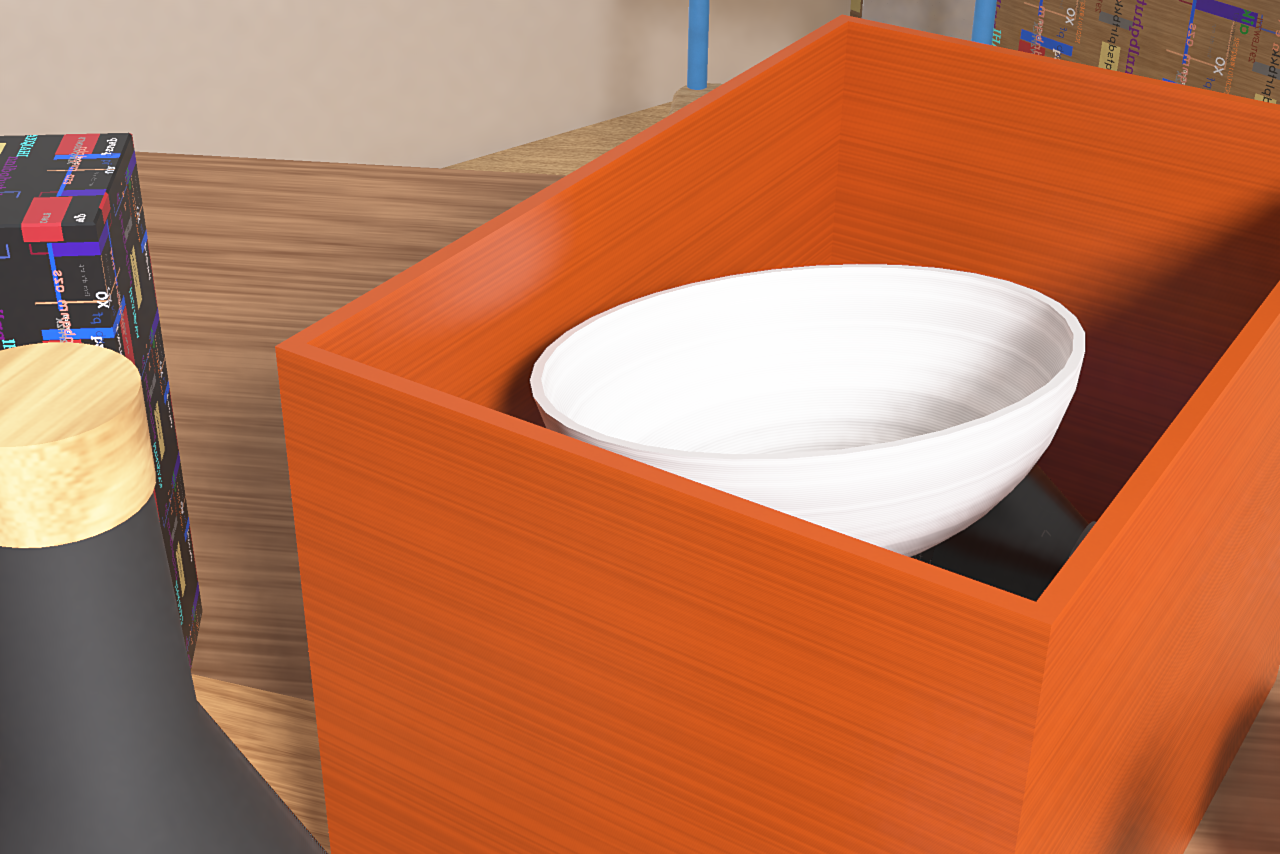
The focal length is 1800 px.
Of the spot at pixel (x=286, y=775) and the spot at pixel (x=895, y=438), the one with the larger depth is the spot at pixel (x=286, y=775).
From the spot at pixel (x=473, y=738) to the bowl seen at (x=828, y=391) it is 6 inches.
The z-distance from the camera to the bowl seen at (x=828, y=391) is 22 inches.
The spot at pixel (x=417, y=325) sits 19 inches from the camera.
The segment joining the spot at pixel (x=974, y=321) and the spot at pixel (x=286, y=775) has a length of 11 inches.
Judging by eye, the spot at pixel (x=419, y=645) is 18 inches from the camera.
The spot at pixel (x=473, y=738) has a depth from the camera of 18 inches.
